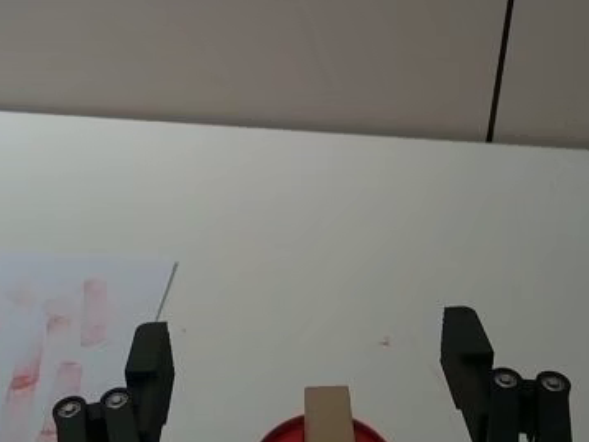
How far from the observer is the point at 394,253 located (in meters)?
0.387

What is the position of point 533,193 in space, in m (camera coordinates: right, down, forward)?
(0.156, -0.019, 0.422)

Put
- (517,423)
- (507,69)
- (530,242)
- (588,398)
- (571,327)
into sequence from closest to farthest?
(517,423), (588,398), (571,327), (530,242), (507,69)

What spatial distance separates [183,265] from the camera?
385 millimetres

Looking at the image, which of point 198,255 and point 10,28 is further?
point 10,28

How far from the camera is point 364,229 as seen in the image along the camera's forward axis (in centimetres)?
40.4

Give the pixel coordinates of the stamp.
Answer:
(328,426)

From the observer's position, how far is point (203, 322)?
0.352 m

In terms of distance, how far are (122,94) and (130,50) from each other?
40 mm

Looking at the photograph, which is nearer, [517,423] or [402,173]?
[517,423]

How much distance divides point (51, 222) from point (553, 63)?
35.0cm

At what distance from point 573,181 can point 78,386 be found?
0.328 meters

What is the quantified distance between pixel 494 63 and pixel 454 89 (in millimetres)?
33

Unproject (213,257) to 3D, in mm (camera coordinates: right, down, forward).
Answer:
(-48, 21, 389)

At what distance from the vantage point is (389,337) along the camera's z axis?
342mm

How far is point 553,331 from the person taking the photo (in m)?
0.342

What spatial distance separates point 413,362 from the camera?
0.330 metres

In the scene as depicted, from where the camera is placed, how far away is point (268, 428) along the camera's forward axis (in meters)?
0.306
